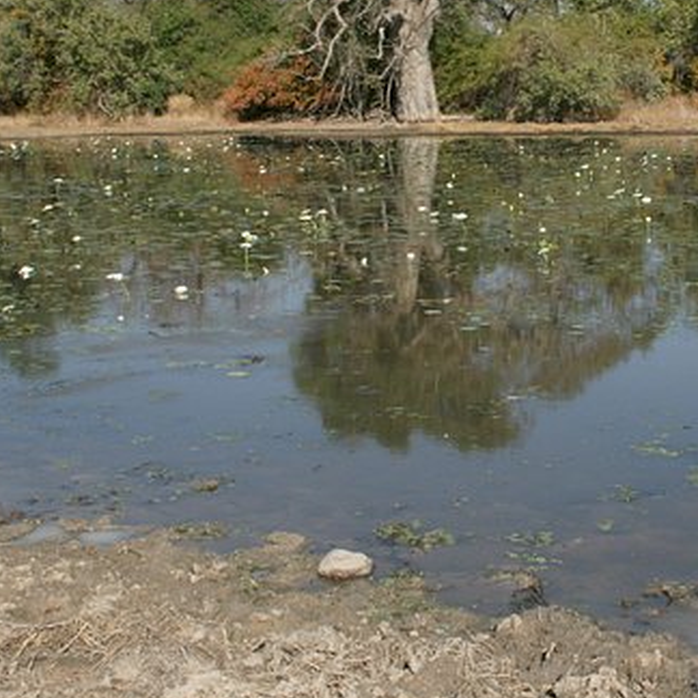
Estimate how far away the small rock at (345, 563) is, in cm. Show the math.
Edge pixels: (316, 565), (373, 565)
Real size ≈ 24.1 cm
Size in the image = 373 - 316 = 57 px
Focal length ≈ 1340 px
Depth = focal length · real size / size in the image = 1340 · 24.1 / 57 = 566.6 cm
